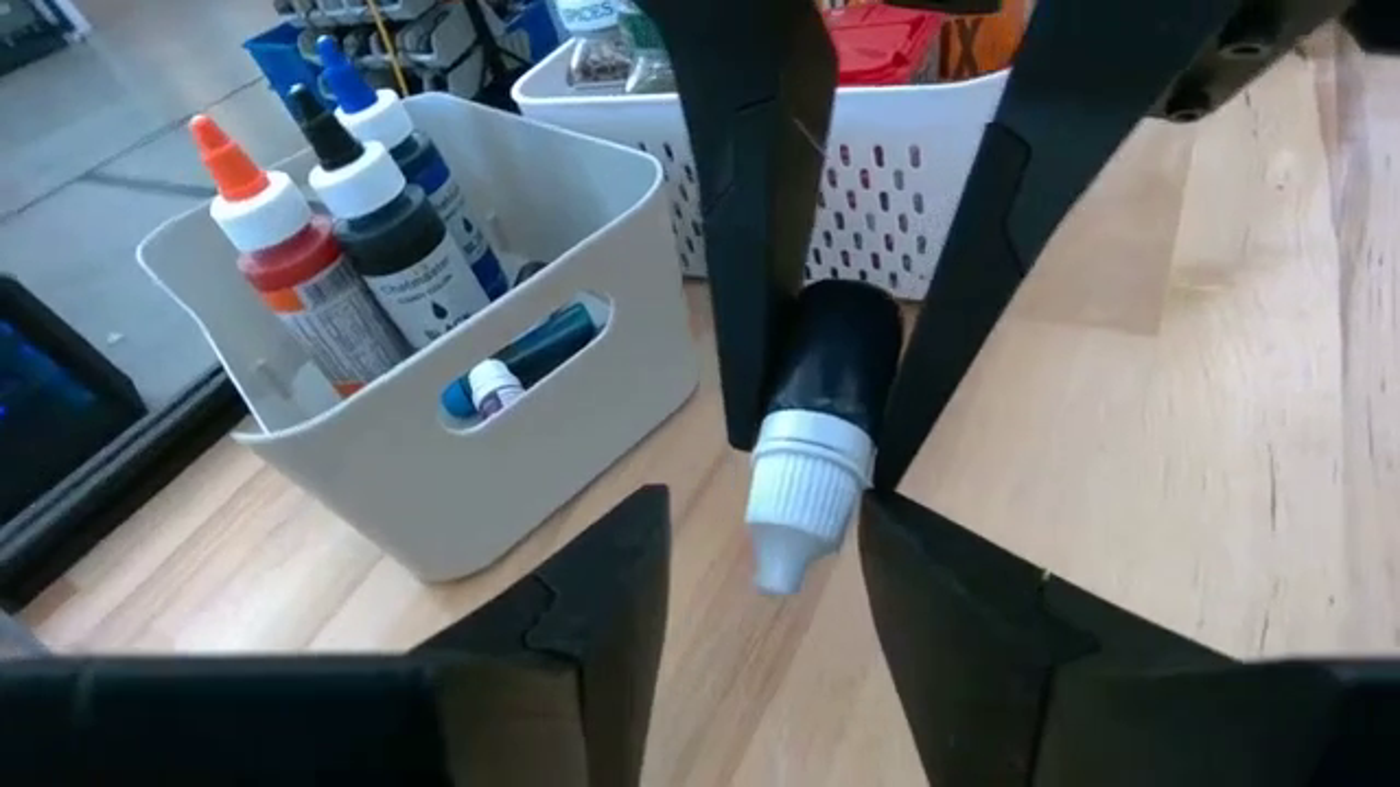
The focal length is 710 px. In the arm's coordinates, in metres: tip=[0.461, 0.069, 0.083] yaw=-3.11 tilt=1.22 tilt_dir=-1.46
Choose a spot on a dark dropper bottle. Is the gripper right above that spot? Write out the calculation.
Dark dropper bottle: pixel (814, 433)
Going straight down, the gripper lands at: (771, 523)
Error right in the picture ≈ 0.008 m
Error up in the picture ≈ 0.002 m
Picture right, in the arm's axes = (cos(yaw), sin(yaw)) = (cos(-3.11), sin(-3.11)) = (-1.000, -0.032)
Picture up, in the arm's axes = (-sin(yaw), cos(yaw)) = (0.032, -1.000)
Move = error right * picture right + error up * picture up = 0.008 * (-1.000, -0.032) + 0.002 * (0.032, -1.000) = (-0.008, -0.002) m
Target = tip + move = (0.461, 0.069) + (-0.008, -0.002) = (0.453, 0.067) m
Distance to move = sqrt((-0.008)^2 + (-0.002)^2) = 0.008 m
Lined up (within 0.02 m)? 0.008 < 0.02, so yes
